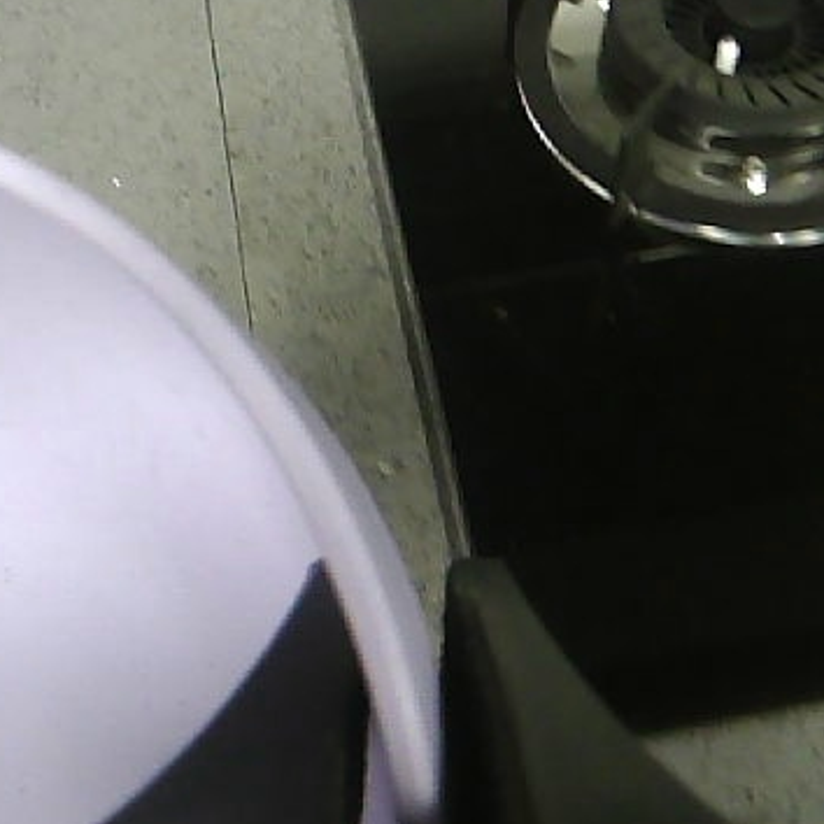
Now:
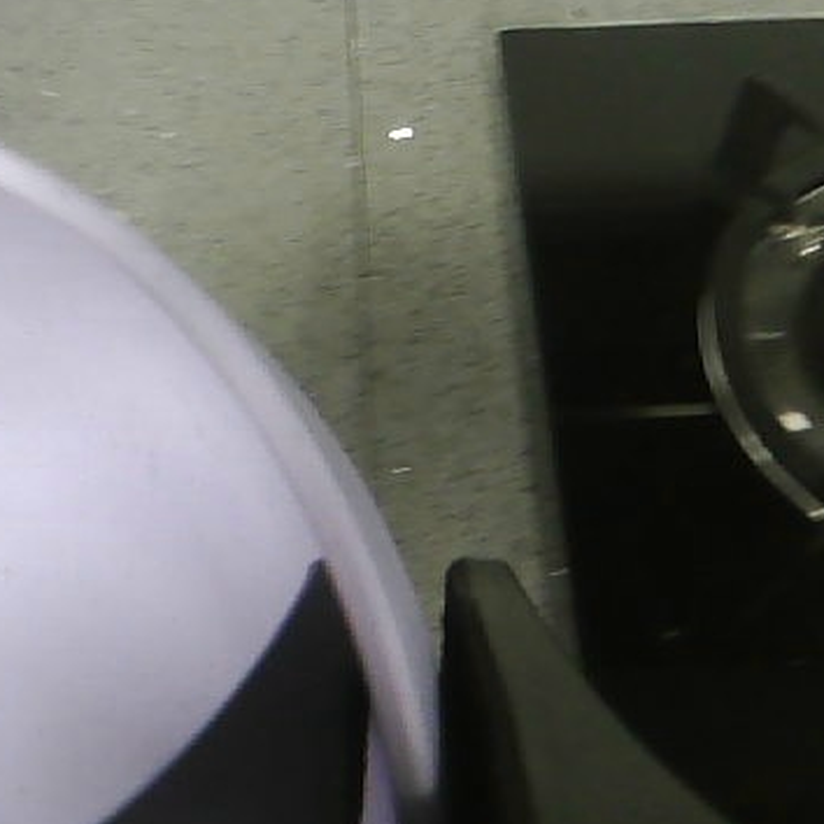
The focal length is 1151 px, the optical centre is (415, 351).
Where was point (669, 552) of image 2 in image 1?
[495, 250]
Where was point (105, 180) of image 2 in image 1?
out of view
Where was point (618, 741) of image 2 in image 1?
on the gripper
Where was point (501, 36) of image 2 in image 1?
out of view
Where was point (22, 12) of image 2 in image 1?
out of view
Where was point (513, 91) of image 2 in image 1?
out of view
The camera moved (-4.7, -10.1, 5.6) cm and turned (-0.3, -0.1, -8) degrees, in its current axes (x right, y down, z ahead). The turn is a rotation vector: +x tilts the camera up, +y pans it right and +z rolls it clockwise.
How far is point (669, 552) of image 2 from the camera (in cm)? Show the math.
Same point in image 1: (495, 250)
Lens distortion: small
With the camera's turn undone = (495, 250) rotated by (0.3, 0.1, 8) degrees = (511, 256)
Disparity in y = 256 - 552 = -296 px
Pixels from centre = 256 - 351 = -95 px
Depth = (focal length * move down - pixels from centre * move ahead) / disparity = (1151 * (-10.1) - (-95) * 5.6) / (-296) = (-11625.1 - (-532)) / (-296) = -11093.1 / (-296) = 37.5 cm
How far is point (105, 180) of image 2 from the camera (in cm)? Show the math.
Same point in image 1: out of view, so can't triangulate
Depth by eye ~ 45.2 cm
